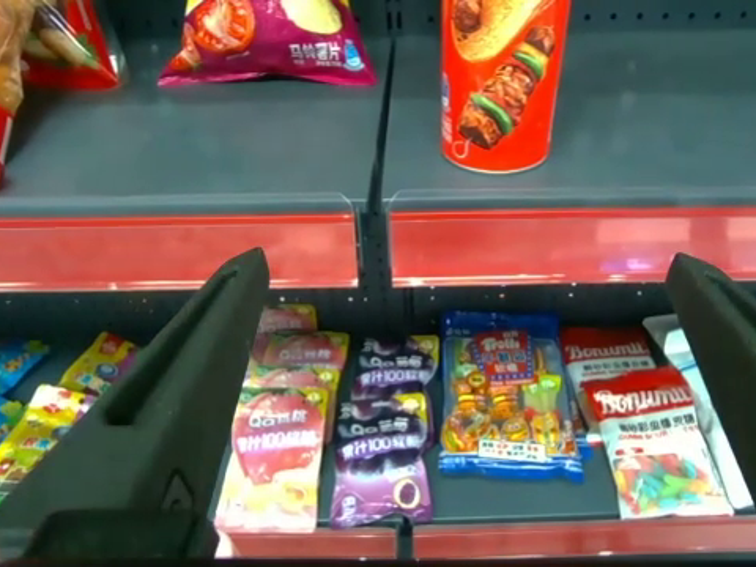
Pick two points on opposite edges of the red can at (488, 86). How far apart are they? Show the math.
True span ≈ 6.1 cm
Opposite edges: (441, 86), (558, 86)
Apparent span = 558 − 441 = 117 px
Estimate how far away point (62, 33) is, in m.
0.382
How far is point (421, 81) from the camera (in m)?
0.399
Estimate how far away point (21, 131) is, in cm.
34.3
